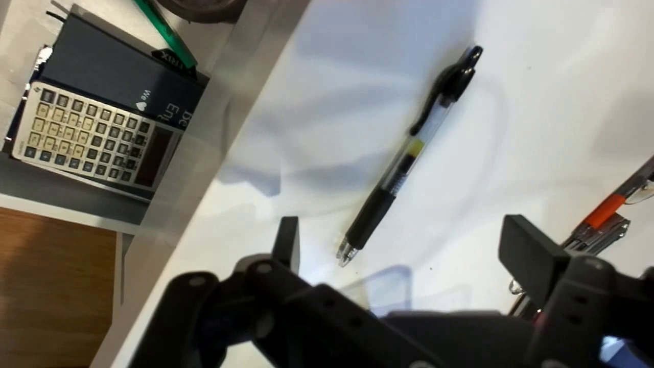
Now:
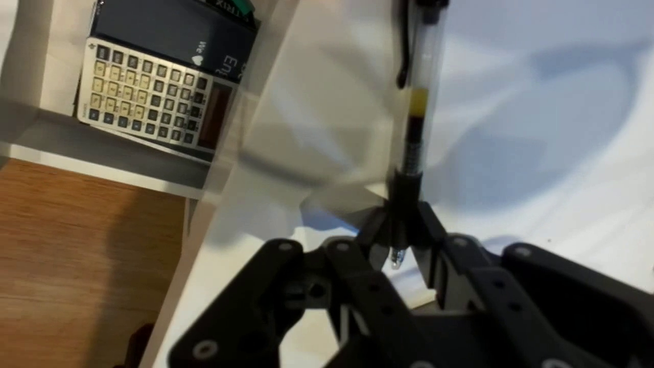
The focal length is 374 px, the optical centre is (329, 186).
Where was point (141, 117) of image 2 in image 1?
[80, 156]
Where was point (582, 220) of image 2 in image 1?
[454, 252]
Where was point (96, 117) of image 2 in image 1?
[32, 155]
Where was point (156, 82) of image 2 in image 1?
[99, 124]
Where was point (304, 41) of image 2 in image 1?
[255, 129]
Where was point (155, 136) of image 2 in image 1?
[92, 173]
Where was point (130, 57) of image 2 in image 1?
[75, 101]
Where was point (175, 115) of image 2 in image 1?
[115, 154]
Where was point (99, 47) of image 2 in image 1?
[44, 90]
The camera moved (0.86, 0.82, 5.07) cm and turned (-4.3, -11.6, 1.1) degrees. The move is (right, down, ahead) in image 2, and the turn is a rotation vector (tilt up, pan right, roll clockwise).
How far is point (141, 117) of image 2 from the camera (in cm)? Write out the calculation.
In image 1: (80, 156)
Lens distortion: small
With the camera's turn undone = (80, 156) rotated by (4.3, 11.6, -1.1) degrees = (175, 136)
Shift in x = 175 − 141 = 34 px
Pixels from centre = 175 − 329 = -154 px
Depth = (focal length × move right − pixels from centre × move ahead) ÷ shift = (374 × 0.86 − (-154) × 5.07) ÷ 34 = (321.64 − (-780.78)) ÷ 34 = 1102.42 ÷ 34 = 32.4 cm
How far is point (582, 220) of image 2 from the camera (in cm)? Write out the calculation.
In image 1: (454, 252)
Lens distortion: small
With the camera's turn undone = (454, 252) rotated by (4.3, 11.6, -1.1) degrees = (545, 225)
Shift in x = 545 − 582 = -37 px
Pixels from centre = 545 − 329 = 216 px
Depth = (focal length × move right − pixels from centre × move ahead) ÷ shift = (374 × 0.86 − 216 × 5.07) ÷ (-37) = (321.64 − 1095.12) ÷ (-37) = -773.48 ÷ (-37) = 20.9 cm
